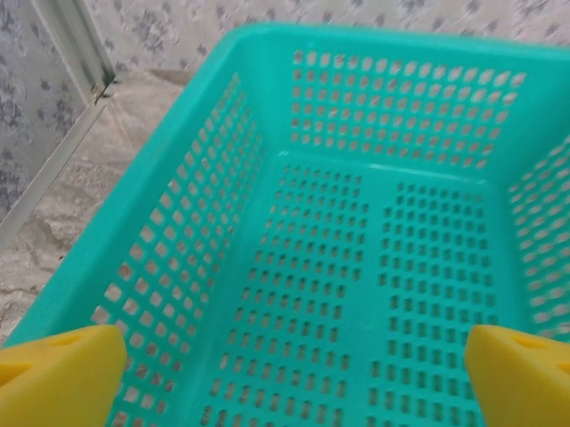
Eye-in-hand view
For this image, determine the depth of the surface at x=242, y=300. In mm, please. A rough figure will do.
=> Around 235 millimetres.
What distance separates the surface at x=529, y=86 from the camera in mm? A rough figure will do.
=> Around 246 millimetres.
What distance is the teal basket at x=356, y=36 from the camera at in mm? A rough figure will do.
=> Around 251 millimetres.
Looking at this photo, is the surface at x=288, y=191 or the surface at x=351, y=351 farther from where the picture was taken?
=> The surface at x=288, y=191.
